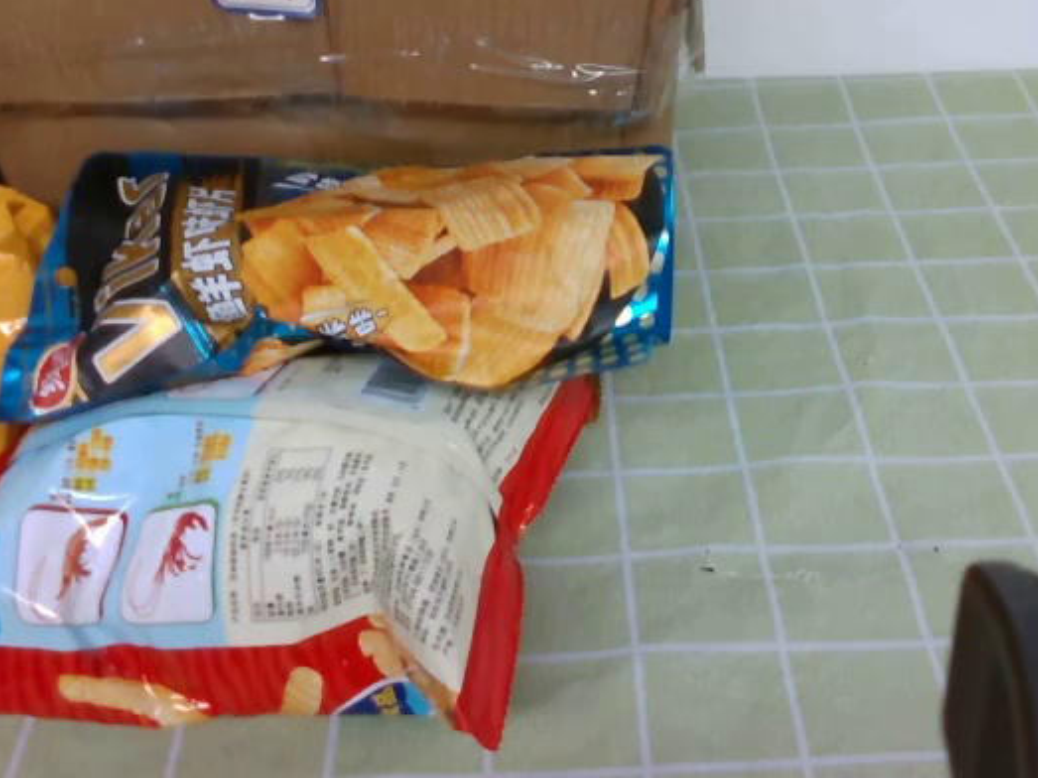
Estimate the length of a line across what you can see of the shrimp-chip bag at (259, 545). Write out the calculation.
True size: about 10.9 cm
Edges: (249, 716), (271, 367)
Size in the image = sqrt((271 - 249)^2 + (716 - 367)^2) = 350 px
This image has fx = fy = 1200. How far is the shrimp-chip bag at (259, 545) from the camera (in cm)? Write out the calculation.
Depth = focal length * true size / size in the image = 1200 * 10.9 / 350 = 37.4 cm
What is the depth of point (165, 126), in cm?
48.3
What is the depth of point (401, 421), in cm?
37.9
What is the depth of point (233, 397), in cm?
38.6
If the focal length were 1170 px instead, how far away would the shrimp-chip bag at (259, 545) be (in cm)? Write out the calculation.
Depth = focal length * true size / size in the image = 1170 * 10.9 / 350 = 36.4 cm
